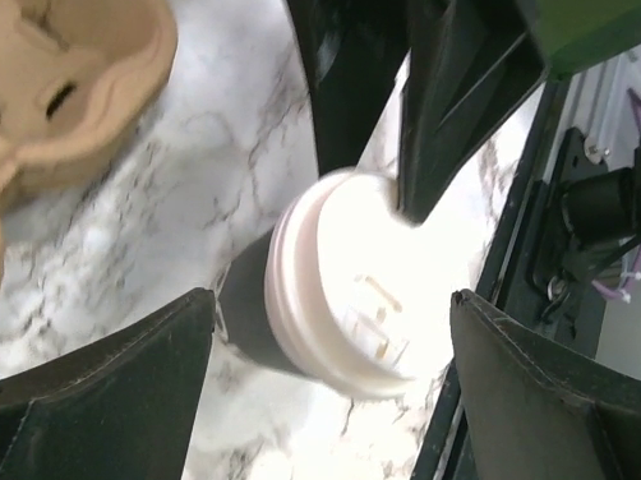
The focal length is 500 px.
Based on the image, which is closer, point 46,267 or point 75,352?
point 75,352

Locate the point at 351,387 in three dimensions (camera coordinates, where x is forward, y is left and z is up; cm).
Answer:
(17.3, -1.1, -5.1)

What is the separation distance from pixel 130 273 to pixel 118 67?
0.101m

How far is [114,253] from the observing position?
250 mm

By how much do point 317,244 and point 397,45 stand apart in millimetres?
118

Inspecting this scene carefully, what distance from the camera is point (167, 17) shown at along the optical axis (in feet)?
0.684

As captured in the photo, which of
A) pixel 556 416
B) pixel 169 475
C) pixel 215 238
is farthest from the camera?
pixel 215 238

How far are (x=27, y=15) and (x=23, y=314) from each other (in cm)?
13.0

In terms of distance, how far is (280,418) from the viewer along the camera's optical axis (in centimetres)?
27.8

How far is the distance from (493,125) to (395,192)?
4.7 cm

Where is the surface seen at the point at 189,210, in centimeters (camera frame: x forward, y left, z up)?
(27.4, 7.0, 1.6)

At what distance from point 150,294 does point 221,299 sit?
3.6 cm

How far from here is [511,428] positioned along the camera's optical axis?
0.093 metres

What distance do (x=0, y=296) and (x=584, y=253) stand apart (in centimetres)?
44.6

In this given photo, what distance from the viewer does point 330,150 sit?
0.713 ft

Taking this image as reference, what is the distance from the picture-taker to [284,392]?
282mm

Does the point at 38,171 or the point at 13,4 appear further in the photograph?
the point at 13,4

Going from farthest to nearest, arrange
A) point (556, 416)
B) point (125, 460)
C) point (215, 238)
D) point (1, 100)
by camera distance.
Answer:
point (215, 238), point (1, 100), point (125, 460), point (556, 416)

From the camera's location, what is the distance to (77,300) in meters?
0.237

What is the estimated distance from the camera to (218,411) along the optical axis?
0.261 metres

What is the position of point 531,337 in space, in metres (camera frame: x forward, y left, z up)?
(0.100, -0.044, -0.020)

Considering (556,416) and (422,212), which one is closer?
(556,416)

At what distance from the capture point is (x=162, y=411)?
0.111m
